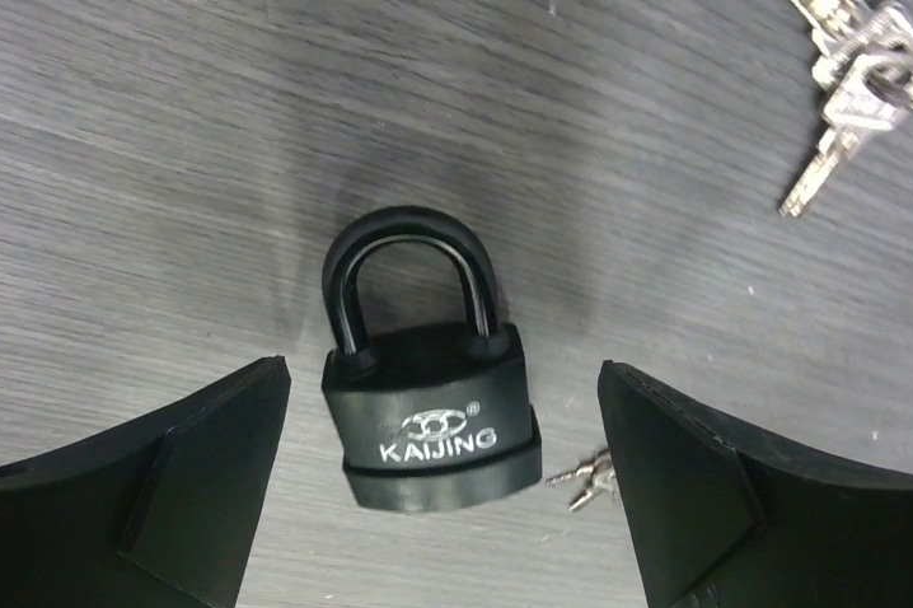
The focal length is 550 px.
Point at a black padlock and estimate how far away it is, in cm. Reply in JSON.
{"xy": [422, 387], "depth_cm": 13.5}
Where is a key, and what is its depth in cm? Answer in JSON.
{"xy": [857, 113], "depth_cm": 12.1}
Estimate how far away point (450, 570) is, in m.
0.238
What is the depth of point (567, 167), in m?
0.129
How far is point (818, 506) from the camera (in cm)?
6.2
